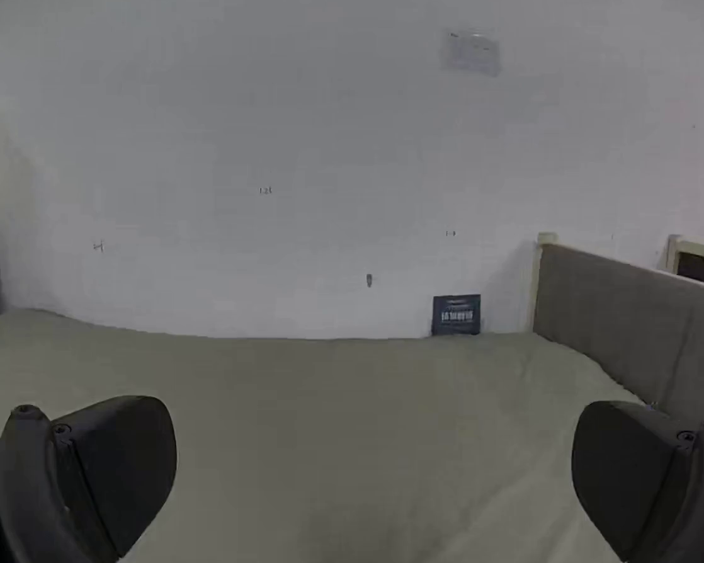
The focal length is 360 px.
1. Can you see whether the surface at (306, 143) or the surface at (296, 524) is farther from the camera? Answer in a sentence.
I'd go with the surface at (306, 143).
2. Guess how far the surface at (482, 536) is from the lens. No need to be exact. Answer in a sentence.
The surface at (482, 536) sits about 406 mm away.
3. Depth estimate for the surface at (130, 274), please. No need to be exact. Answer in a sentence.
That's 1117 mm.
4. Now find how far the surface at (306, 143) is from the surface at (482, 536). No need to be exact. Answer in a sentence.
It's about 1072 mm.
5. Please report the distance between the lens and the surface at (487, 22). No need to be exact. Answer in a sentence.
That's 970 mm.
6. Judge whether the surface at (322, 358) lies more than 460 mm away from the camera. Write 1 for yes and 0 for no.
1
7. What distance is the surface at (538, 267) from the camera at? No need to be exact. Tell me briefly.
Maybe 1145 mm.
